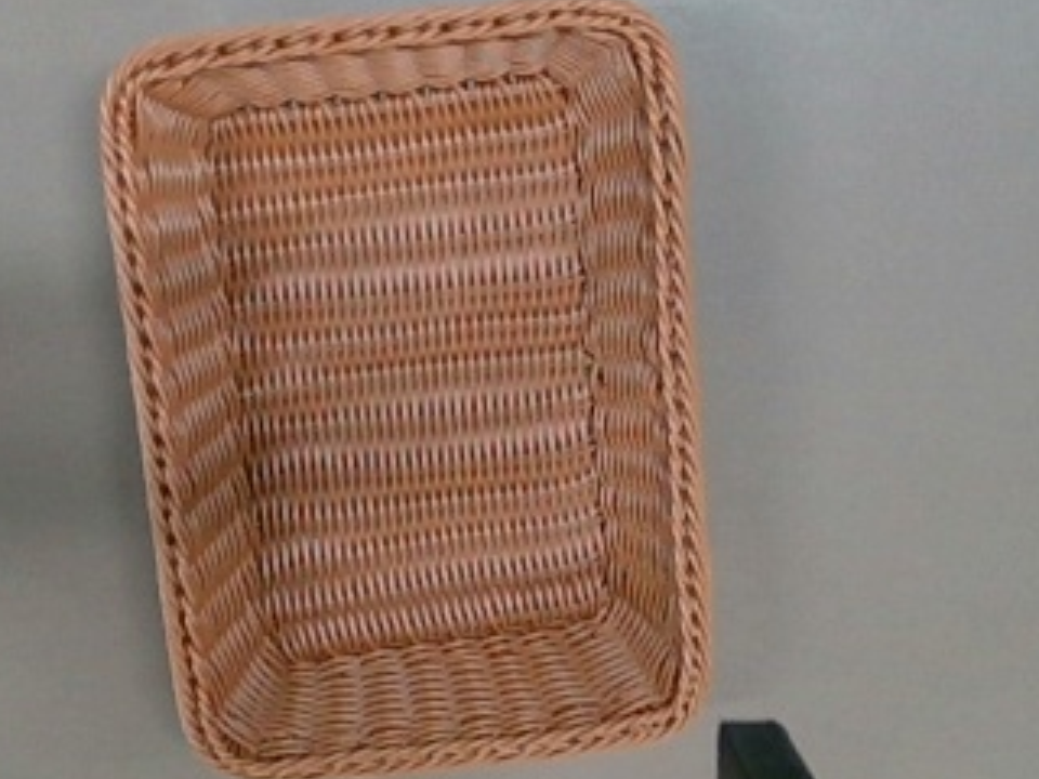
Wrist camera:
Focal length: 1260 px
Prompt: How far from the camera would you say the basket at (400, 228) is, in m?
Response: 0.598 m

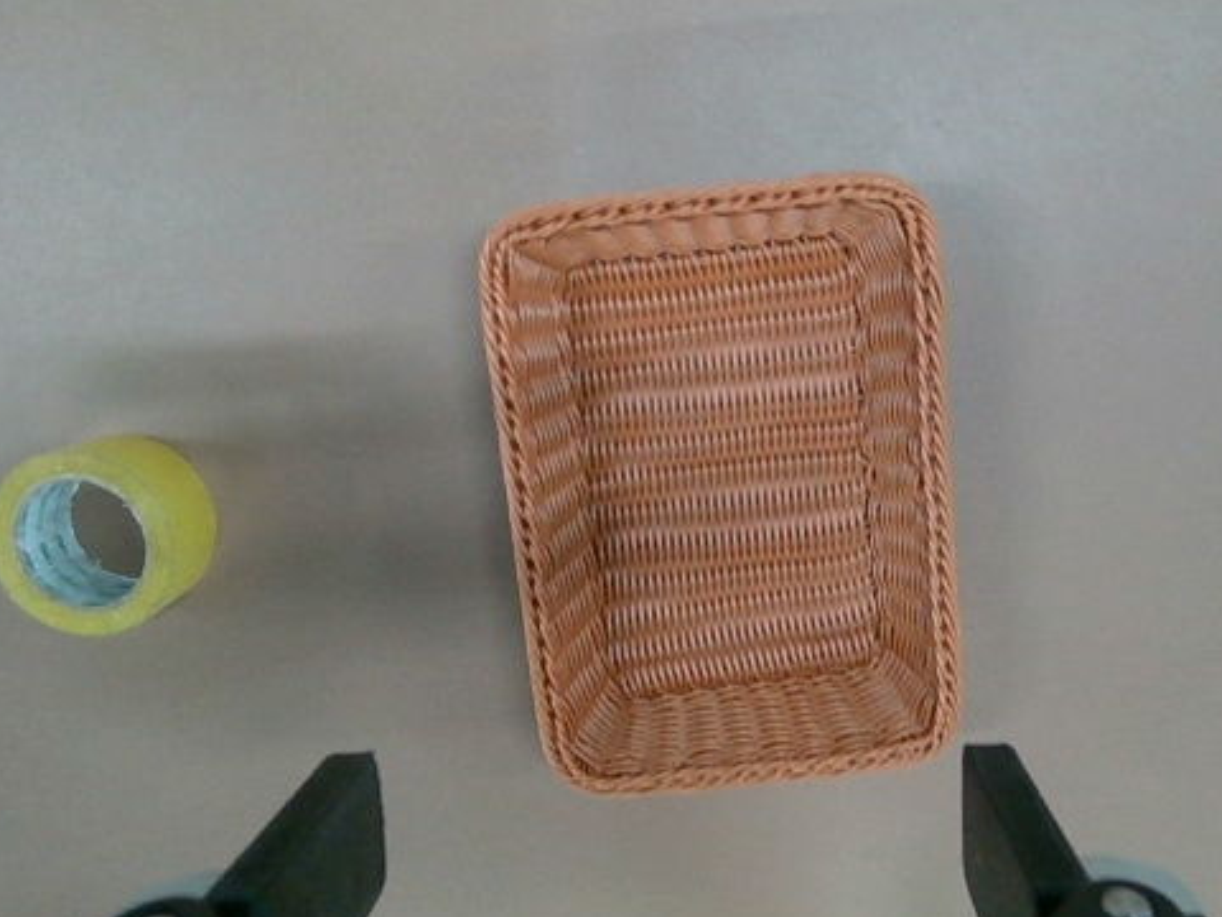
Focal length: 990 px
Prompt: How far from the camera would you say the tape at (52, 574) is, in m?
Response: 0.581 m

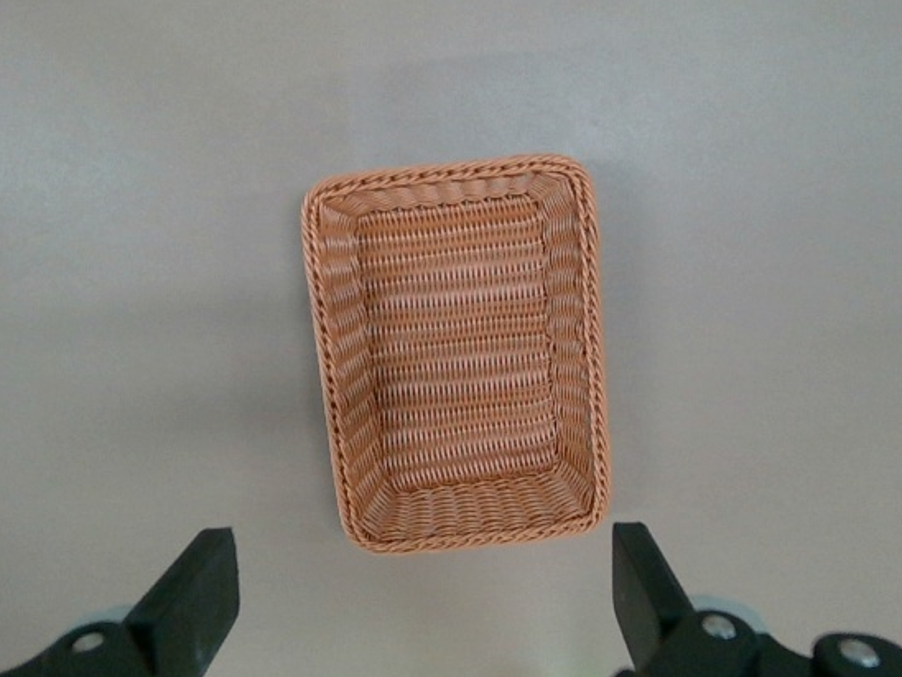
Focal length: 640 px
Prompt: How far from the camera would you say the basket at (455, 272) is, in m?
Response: 0.598 m

